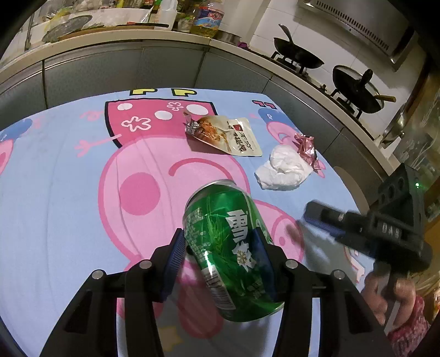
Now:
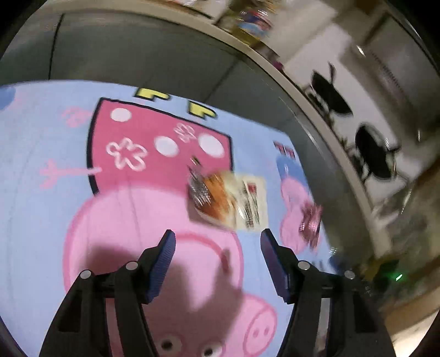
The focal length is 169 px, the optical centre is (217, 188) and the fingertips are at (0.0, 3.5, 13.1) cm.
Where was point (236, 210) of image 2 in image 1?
[227, 140]
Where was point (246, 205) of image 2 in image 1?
[235, 137]
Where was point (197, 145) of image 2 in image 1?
[186, 111]
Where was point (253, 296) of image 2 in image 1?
[264, 203]
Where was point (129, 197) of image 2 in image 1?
[144, 143]
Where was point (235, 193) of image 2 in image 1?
[223, 130]
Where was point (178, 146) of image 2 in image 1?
[172, 113]
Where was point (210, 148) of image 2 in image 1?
[197, 110]
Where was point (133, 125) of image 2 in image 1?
[135, 109]
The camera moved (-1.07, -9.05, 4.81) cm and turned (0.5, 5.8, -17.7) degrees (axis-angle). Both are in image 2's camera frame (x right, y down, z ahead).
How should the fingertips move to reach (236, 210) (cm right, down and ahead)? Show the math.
In image 1: (227, 140)
Lens distortion: small
Corrected for the turn = (227, 140) rotated by (-0.5, -5.8, 17.7) degrees = (224, 144)
Parallax in y = 144 - 210 = -66 px
Pixels from centre = 144 - 188 = -44 px
Depth = (focal length * move down - pixels from centre * move ahead) / parallax = (169 * (-9.05) - (-44) * 4.81) / (-66) = (-1529.45 - (-211.64)) / (-66) = -1317.81 / (-66) = 20.0 cm
Right of the camera = (x - centre x) * depth / focal length = (236 - 217) * 20.0 / 169 = 2.2 cm
Down from the camera = (y - centre y) * depth / focal length = (210 - 188) * 20.0 / 169 = 2.6 cm
From the fingertips = (right, down, depth) - fingertips = (2.2, 2.6, 20.0) - (0.0, 3.5, 13.1) = (2.2, -0.9, 6.9) cm
Between the fingers? no
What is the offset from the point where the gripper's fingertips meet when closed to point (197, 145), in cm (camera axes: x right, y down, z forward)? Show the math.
In image 1: (186, 111)
Lens distortion: too large to triangulate
Depth by eye ~ 21.5 cm
Right of the camera = (x - centre x) * depth / focal length = (197 - 217) * 21.5 / 169 = -2.5 cm
Down from the camera = (y - centre y) * depth / focal length = (145 - 188) * 21.5 / 169 = -5.5 cm
From the fingertips = (right, down, depth) - fingertips = (-2.5, -5.5, 21.5) - (0.0, 3.5, 13.1) = (-2.5, -9.0, 8.4) cm
Between the fingers? no
